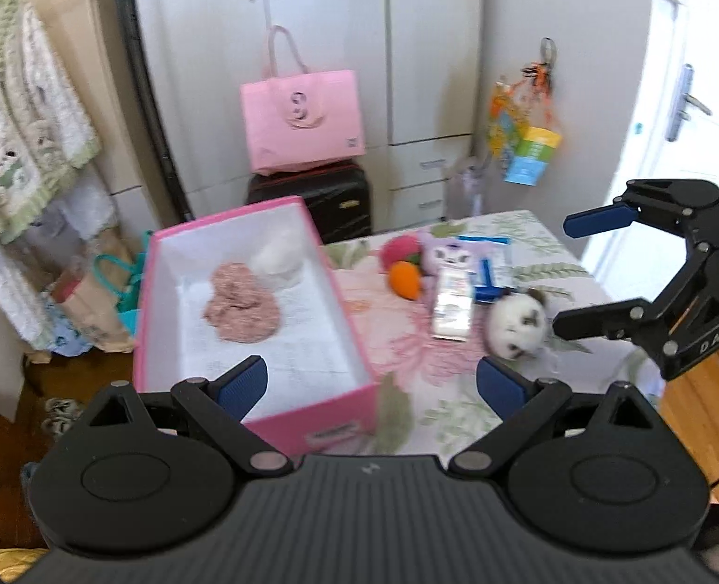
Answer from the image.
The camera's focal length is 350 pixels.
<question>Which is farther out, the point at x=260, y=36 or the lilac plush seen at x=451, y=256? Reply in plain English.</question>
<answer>I'd go with the point at x=260, y=36.</answer>
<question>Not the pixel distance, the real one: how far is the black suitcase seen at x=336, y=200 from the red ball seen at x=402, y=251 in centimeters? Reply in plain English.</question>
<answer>51.8 cm</answer>
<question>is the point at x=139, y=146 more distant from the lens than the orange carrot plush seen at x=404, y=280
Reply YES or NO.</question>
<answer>YES.</answer>
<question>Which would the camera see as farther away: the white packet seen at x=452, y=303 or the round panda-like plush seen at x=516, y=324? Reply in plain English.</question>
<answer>The farther one is the white packet.</answer>
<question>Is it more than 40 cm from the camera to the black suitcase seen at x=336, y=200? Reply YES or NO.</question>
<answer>YES.</answer>
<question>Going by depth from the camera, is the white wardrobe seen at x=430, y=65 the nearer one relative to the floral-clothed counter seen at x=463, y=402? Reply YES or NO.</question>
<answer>NO.</answer>
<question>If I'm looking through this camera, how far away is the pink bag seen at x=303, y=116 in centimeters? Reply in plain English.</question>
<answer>83.4 cm or so.</answer>
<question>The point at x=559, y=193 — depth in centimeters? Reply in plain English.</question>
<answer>It's roughly 82.2 cm from the lens.</answer>
